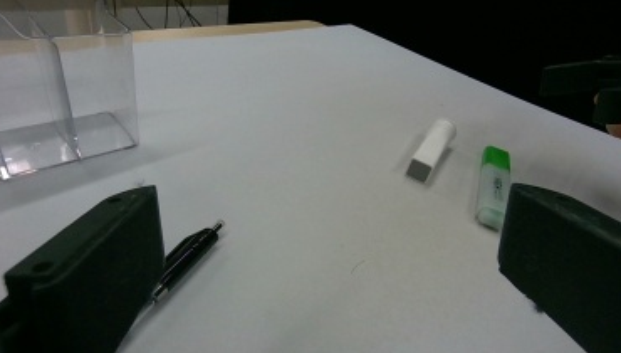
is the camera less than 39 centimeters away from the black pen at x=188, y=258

Yes

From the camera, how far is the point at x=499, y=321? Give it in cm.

21.4 centimeters

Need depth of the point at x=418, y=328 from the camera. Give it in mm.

198 millimeters

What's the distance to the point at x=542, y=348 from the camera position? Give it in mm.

206 millimeters

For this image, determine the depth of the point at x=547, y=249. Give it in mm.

76 millimeters

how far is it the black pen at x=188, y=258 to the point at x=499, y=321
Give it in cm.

18.1 centimeters

